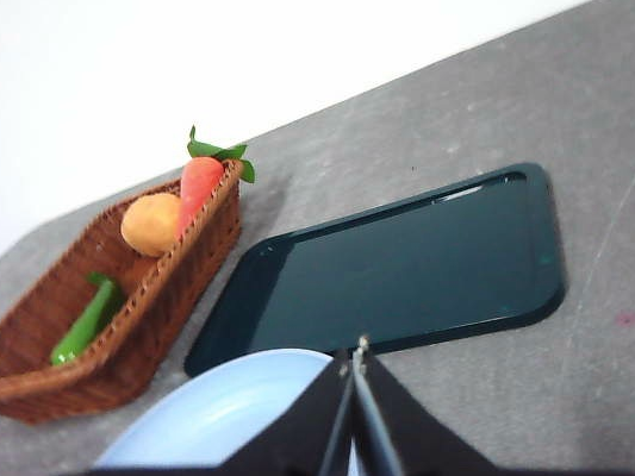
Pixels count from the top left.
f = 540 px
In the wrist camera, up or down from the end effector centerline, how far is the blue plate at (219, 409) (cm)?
13.4 centimetres down
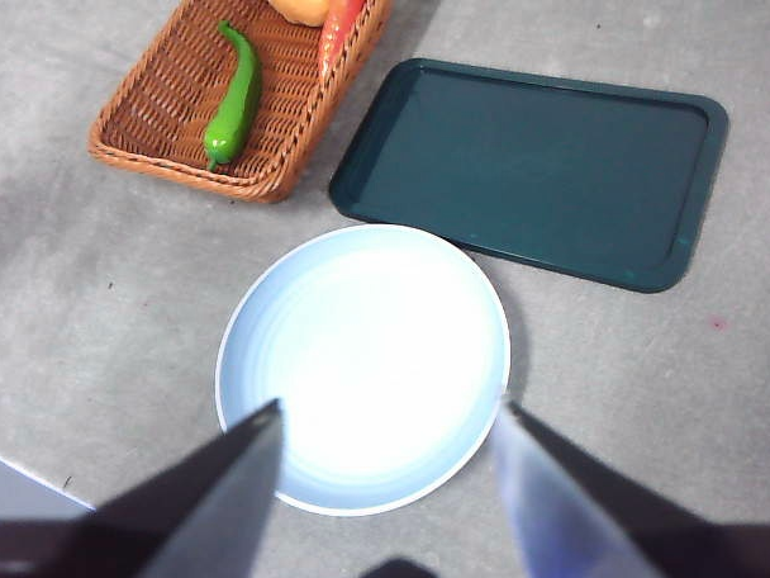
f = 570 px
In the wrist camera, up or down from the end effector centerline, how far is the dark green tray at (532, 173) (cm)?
0.9 centimetres up
